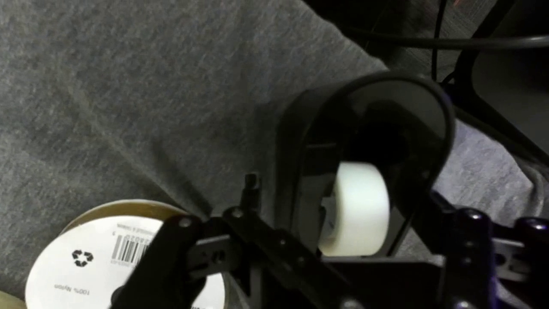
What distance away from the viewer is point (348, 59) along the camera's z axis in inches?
6.97

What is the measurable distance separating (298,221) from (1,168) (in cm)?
15.2

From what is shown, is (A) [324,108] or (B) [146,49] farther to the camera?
(B) [146,49]

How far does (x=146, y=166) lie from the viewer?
17.2cm

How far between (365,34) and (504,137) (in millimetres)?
119

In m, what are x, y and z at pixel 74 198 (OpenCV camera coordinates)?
(-0.108, 0.023, 0.170)

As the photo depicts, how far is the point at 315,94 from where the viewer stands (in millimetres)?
148

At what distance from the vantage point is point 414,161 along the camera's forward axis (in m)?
0.143

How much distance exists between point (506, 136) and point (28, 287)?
0.295 metres

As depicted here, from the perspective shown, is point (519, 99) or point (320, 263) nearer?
point (320, 263)

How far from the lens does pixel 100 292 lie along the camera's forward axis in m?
0.165

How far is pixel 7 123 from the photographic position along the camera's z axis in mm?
155

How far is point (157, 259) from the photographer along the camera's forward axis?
0.092 metres

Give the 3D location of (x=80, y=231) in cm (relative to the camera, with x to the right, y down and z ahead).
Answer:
(-9.6, 3.7, 15.5)

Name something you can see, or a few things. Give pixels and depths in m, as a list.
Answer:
- white ribbon spool (95, 257): 0.160 m
- white tape roll (362, 210): 0.138 m
- dispenser (296, 125): 0.147 m

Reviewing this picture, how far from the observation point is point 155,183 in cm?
17.6

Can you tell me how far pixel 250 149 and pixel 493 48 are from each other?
0.501ft

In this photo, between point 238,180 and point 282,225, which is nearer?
point 282,225
